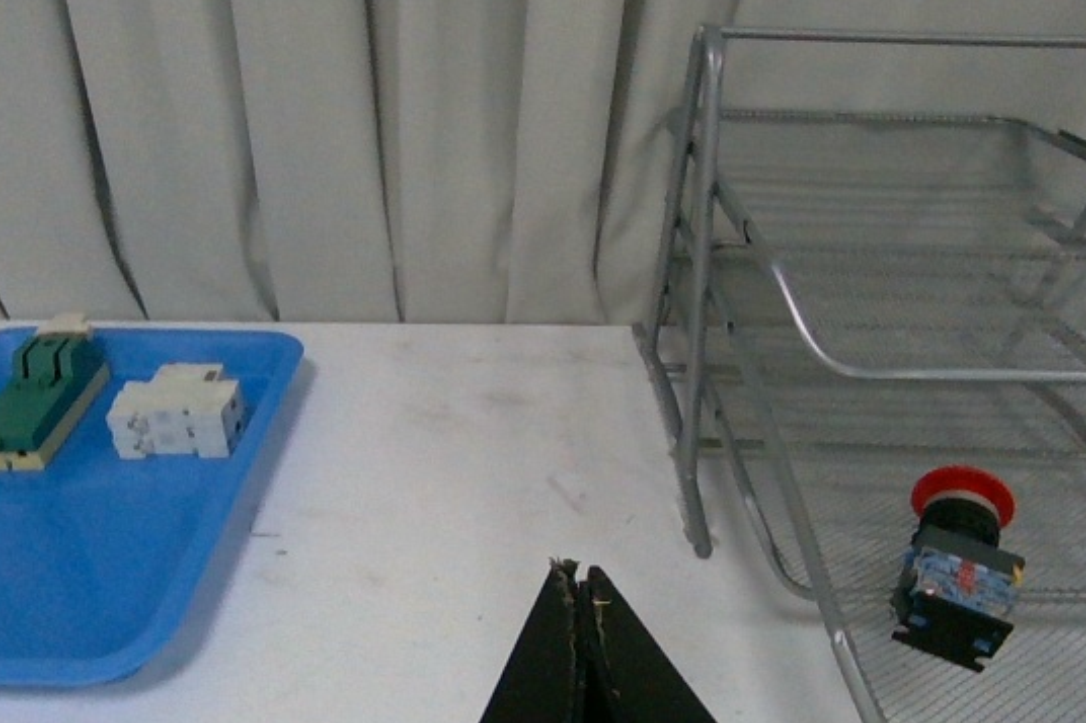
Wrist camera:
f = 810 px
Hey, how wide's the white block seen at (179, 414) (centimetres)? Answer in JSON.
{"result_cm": 8.4}
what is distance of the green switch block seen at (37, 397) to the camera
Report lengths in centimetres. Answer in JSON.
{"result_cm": 54.6}
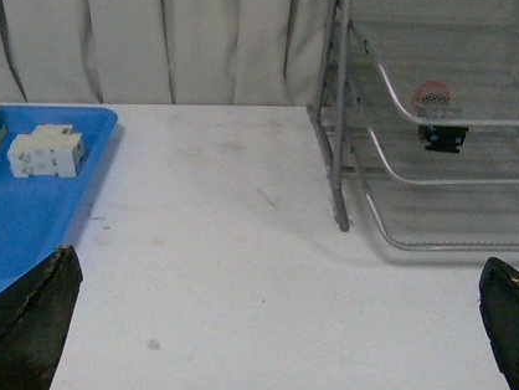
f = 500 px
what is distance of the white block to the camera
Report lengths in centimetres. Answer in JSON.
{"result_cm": 56.5}
